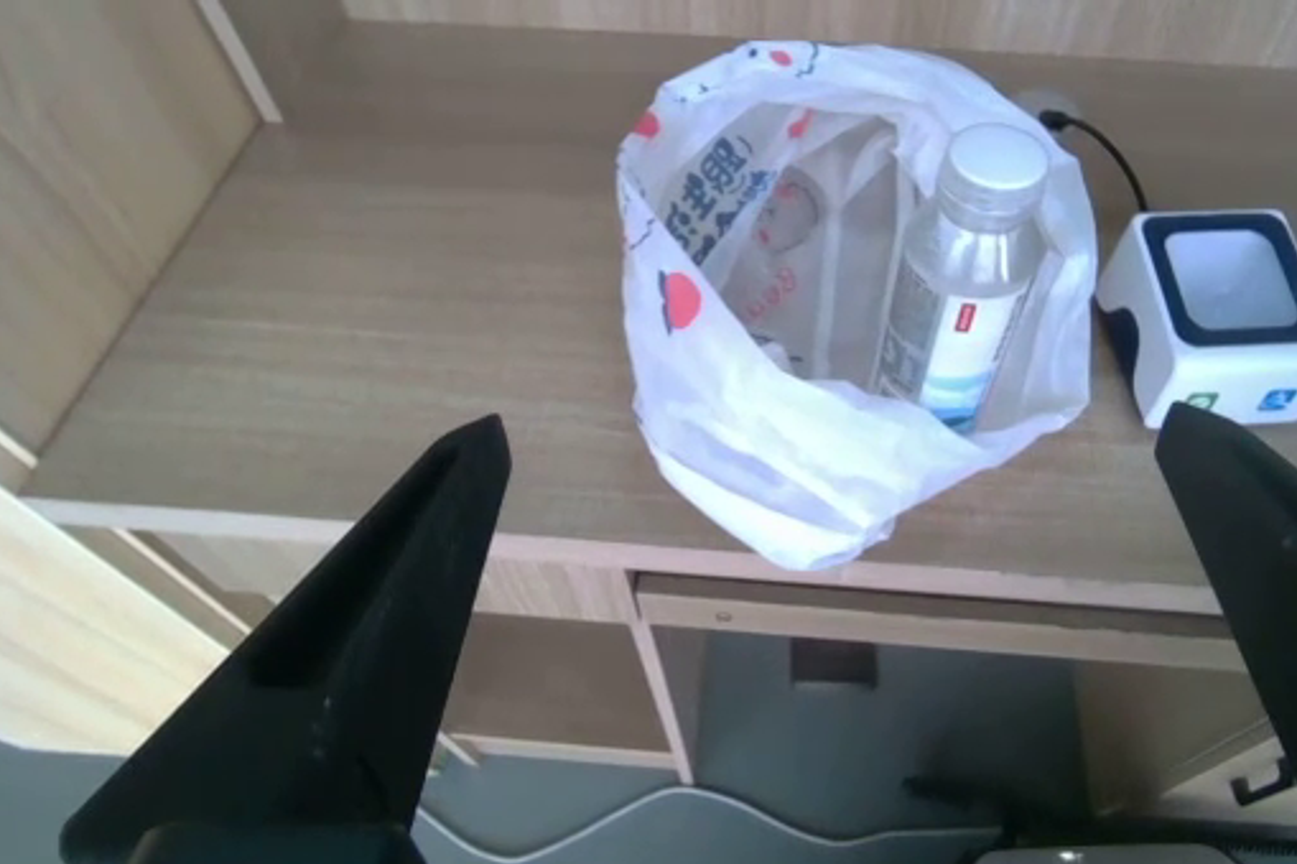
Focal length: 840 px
The object referred to as the bottle at [974, 245] is roughly 0.119 m long.
The range from the camera to the bag at [783, 149] is 0.530 m.
The bottle at [974, 245] has a width of 0.053 m.
distance from the bag at [783, 149] to the bottle at [974, 245] is roughly 0.256 m
